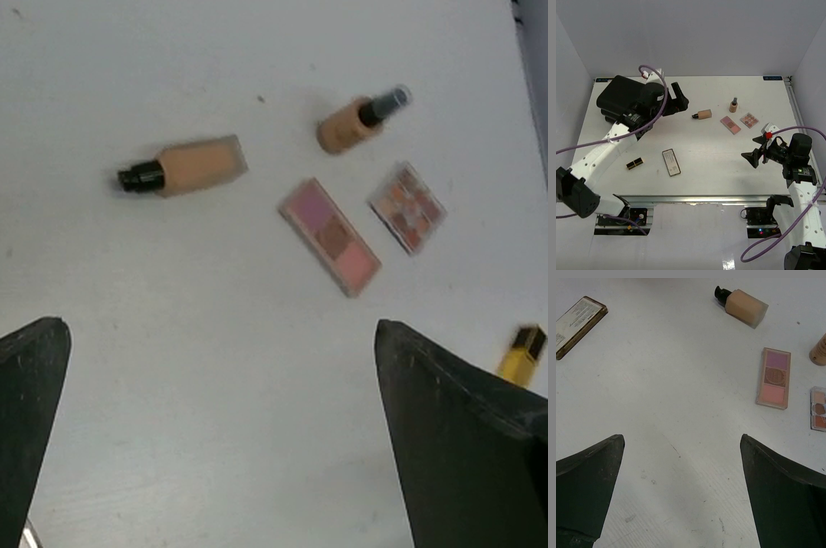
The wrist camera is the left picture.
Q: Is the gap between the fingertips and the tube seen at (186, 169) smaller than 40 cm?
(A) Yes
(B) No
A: (A) Yes
